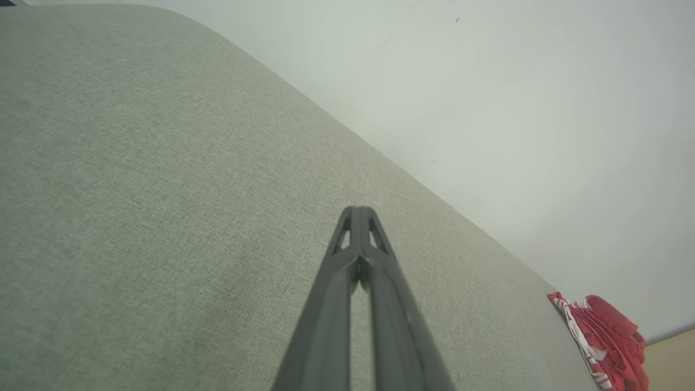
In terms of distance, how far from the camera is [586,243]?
764mm

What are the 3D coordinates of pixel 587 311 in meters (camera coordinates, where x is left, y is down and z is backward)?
(-0.464, 0.202, -0.484)

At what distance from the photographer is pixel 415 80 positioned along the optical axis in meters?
0.57

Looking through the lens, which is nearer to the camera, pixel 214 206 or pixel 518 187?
pixel 214 206

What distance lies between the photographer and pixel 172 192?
180mm

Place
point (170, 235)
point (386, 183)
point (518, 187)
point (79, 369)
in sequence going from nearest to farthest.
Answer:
point (79, 369) < point (170, 235) < point (386, 183) < point (518, 187)

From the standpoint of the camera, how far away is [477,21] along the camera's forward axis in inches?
19.63

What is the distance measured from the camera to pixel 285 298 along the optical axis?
18.2 cm

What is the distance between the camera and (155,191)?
173 mm

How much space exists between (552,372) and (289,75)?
2.286ft

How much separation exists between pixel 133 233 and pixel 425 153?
619 millimetres

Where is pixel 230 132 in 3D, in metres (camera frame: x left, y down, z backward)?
(0.111, -0.071, -0.250)

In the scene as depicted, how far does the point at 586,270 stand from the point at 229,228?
42.64 inches

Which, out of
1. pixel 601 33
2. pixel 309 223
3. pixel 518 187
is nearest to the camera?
pixel 309 223

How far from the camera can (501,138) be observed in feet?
2.03

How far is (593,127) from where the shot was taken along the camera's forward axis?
1.918 feet

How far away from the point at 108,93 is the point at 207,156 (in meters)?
0.09

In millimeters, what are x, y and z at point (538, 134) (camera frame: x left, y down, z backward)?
(-451, -171, -605)

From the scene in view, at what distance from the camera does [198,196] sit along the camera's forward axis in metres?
0.19

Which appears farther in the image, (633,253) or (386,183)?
(633,253)

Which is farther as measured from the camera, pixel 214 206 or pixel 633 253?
pixel 633 253

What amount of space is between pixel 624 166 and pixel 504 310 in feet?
1.99

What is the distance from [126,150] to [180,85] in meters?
0.11
